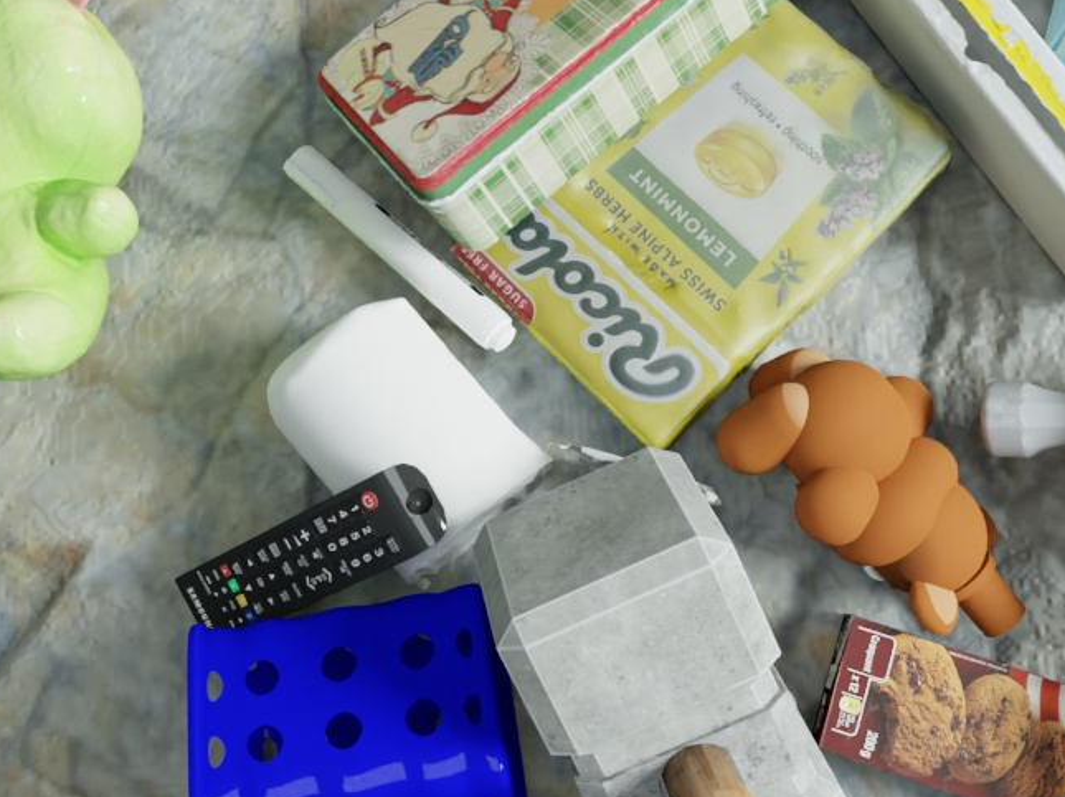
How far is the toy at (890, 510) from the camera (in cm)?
58.8
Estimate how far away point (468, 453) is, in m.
0.564
